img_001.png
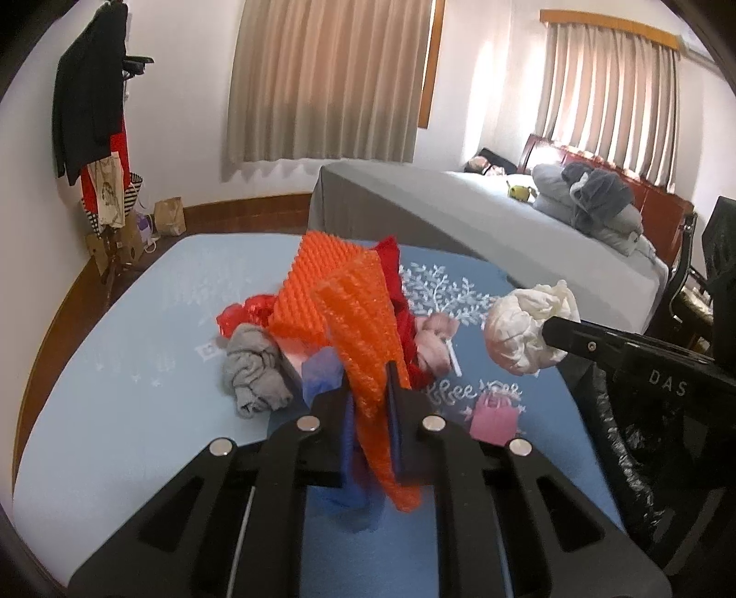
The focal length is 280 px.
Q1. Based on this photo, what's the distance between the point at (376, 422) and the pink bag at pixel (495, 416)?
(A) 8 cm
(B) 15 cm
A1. B

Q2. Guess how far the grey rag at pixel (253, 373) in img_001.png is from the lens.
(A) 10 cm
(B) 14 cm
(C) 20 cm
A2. C

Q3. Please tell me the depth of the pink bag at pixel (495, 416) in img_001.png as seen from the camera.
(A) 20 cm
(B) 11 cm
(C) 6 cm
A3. A

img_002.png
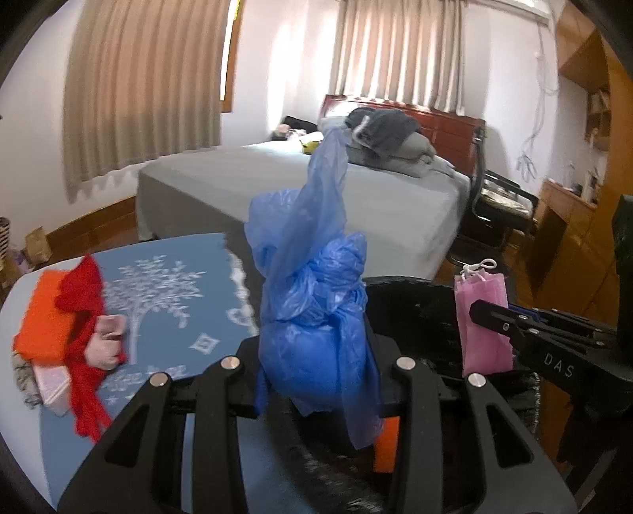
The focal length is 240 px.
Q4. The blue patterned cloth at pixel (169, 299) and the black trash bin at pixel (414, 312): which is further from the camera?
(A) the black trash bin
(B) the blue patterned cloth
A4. A

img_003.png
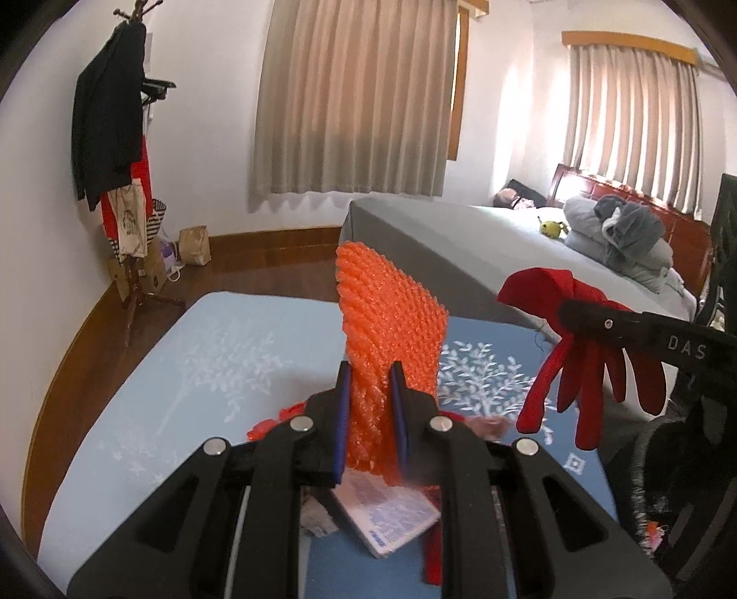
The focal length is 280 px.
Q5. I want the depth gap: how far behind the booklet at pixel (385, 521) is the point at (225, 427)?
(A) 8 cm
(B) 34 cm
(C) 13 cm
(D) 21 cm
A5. A

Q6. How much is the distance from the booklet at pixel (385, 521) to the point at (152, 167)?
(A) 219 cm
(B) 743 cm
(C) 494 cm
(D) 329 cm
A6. A

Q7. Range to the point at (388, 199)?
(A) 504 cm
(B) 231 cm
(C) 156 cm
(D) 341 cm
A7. C

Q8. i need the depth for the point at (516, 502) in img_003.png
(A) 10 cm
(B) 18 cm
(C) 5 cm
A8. C

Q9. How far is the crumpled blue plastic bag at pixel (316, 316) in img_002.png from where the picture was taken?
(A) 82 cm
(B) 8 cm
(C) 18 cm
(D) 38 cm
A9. B

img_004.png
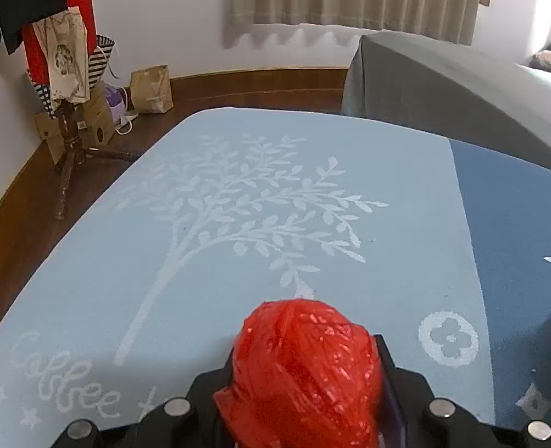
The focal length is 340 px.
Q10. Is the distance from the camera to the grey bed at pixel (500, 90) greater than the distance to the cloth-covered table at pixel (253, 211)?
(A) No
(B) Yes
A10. B

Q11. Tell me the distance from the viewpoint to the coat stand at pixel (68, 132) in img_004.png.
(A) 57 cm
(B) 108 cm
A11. B

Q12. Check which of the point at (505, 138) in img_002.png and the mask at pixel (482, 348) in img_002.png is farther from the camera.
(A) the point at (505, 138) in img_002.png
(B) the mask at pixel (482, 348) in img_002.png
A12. A

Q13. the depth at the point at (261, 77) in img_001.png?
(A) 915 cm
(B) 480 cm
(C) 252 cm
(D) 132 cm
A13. D

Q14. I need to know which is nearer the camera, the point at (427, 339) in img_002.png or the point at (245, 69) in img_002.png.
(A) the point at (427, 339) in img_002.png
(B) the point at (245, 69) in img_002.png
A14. A

